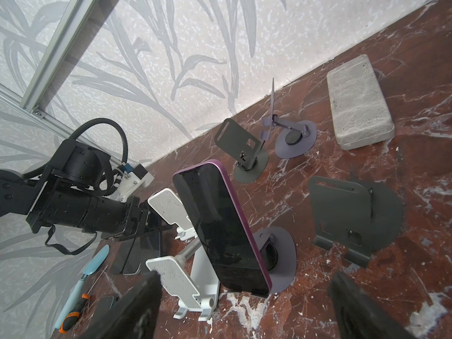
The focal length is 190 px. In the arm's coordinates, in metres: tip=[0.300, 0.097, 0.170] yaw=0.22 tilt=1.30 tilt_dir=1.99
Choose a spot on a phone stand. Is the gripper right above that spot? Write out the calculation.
Phone stand: at (356, 208)
Spot straight below the gripper: (340, 324)
Gap right in the image ≈ 0.057 m
Gap up in the image ≈ 0.070 m
Image right, in the arm's axes = (cos(yaw), sin(yaw)) = (cos(0.22), sin(0.22)) = (0.976, 0.218)
Image up, in the arm's axes = (-sin(yaw), cos(yaw)) = (-0.218, 0.976)
Move = gap right * image right + gap up * image up = 0.057 * (0.976, 0.218) + 0.070 * (-0.218, 0.976) = (0.040, 0.081) m
New position = tip + move = (0.300, 0.097) + (0.040, 0.081) = (0.340, 0.178) m
Distance to move = sqrt(0.040^2 + 0.081^2) = 0.090 m
Lined up (within 0.02 m)? 0.090 >= 0.02, so no
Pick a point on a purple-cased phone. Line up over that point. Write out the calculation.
Purple-cased phone: at (230, 189)
Spot straight below the gripper: (340, 324)
Gap right in the image ≈ -0.030 m
Gap up in the image ≈ 0.080 m
Image right, in the arm's axes = (cos(yaw), sin(yaw)) = (cos(0.22), sin(0.22)) = (0.976, 0.218)
Image up, in the arm's axes = (-sin(yaw), cos(yaw)) = (-0.218, 0.976)
Move = gap right * image right + gap up * image up = -0.030 * (0.976, 0.218) + 0.080 * (-0.218, 0.976) = (-0.047, 0.072) m
New position = tip + move = (0.300, 0.097) + (-0.047, 0.072) = (0.253, 0.169) m
Distance to move = sqrt((-0.047)^2 + 0.072^2) = 0.086 m
Lined up before the move (within 0.02 m)? 0.086 >= 0.02, so no
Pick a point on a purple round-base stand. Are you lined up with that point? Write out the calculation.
Purple round-base stand: at (282, 272)
Spot straight below the gripper: (340, 324)
Gap right in the image ≈ -0.053 m
Gap up in the image ≈ 0.054 m
Image right, in the arm's axes = (cos(yaw), sin(yaw)) = (cos(0.22), sin(0.22)) = (0.976, 0.218)
Image up, in the arm's axes = (-sin(yaw), cos(yaw)) = (-0.218, 0.976)
Move = gap right * image right + gap up * image up = -0.053 * (0.976, 0.218) + 0.054 * (-0.218, 0.976) = (-0.064, 0.041) m
New position = tip + move = (0.300, 0.097) + (-0.064, 0.041) = (0.236, 0.138) m
Distance to move = sqrt((-0.064)^2 + 0.041^2) = 0.076 m
Lined up (within 0.02 m)? 0.076 >= 0.02, so no
